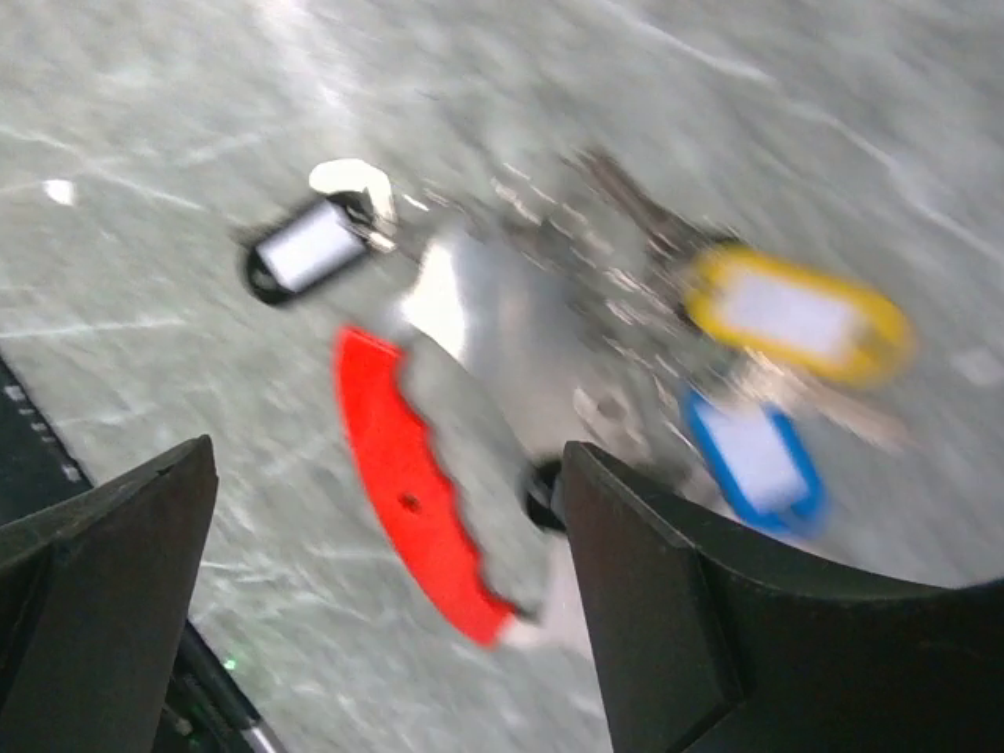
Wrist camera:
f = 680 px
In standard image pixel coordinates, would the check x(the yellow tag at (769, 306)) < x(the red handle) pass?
no
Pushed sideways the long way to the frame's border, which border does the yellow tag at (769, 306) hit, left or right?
left
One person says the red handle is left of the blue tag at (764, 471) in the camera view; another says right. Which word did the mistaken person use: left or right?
right
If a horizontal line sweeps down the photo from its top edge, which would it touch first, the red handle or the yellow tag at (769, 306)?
the yellow tag
